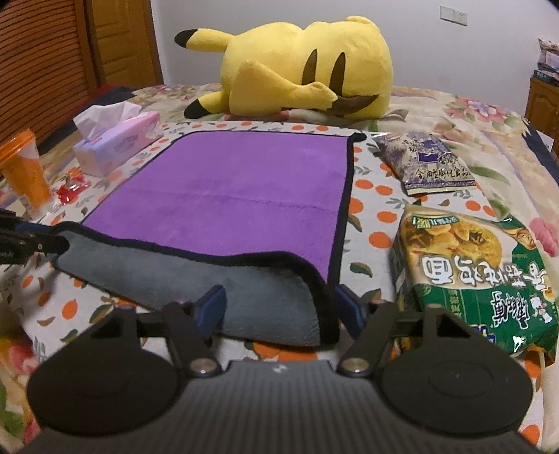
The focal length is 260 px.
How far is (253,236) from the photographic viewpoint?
0.718 feet

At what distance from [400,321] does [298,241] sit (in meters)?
0.134

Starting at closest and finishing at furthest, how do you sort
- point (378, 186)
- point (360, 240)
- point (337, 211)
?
point (360, 240) < point (337, 211) < point (378, 186)

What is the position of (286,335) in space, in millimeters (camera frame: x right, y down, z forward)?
(3, 60, 138)

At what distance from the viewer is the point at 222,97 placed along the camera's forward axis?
0.578 metres

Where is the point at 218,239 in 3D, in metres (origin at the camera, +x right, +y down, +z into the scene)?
(-0.053, 0.009, 0.218)

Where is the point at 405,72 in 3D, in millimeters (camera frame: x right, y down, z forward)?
(708, -896, 1156)

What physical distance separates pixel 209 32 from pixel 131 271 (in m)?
0.571

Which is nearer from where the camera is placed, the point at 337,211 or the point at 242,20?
the point at 337,211

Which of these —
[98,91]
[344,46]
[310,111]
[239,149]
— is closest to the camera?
[239,149]

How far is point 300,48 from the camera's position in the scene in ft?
1.407

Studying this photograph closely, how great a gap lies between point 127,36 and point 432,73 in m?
1.913

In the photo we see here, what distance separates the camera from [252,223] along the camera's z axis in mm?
231

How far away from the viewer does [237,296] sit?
15.7 cm

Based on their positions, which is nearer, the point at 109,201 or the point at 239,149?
the point at 109,201

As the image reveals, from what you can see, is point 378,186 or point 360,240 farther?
point 378,186

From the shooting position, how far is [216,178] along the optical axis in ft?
0.961

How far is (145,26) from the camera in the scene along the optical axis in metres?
1.210

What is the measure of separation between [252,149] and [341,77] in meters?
0.240

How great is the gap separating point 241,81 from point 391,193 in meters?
0.337

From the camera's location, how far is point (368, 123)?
481 millimetres

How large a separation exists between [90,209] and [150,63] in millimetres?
1770

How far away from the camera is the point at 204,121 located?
20.92 inches
